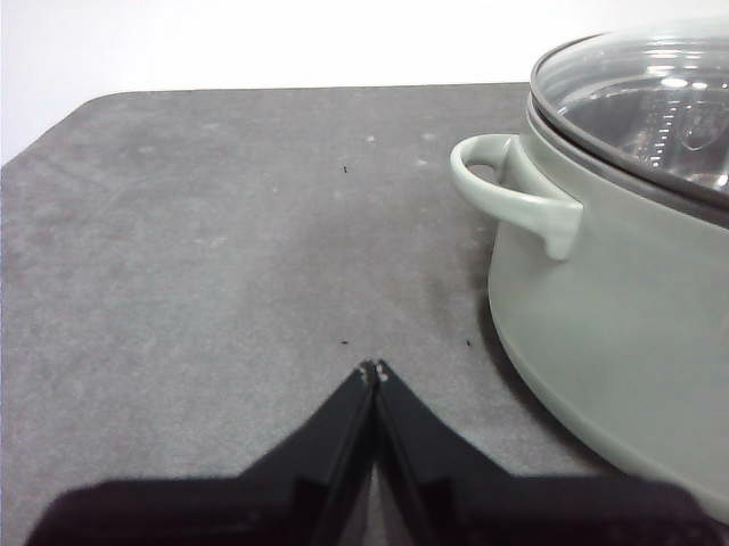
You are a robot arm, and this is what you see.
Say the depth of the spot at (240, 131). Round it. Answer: Around 0.59 metres.
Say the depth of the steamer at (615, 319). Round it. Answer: Around 0.19 metres.
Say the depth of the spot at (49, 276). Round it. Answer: Around 0.36 metres.
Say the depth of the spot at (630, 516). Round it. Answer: Around 0.05 metres.
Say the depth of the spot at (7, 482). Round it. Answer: Around 0.23 metres.
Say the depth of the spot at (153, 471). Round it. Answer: Around 0.24 metres.
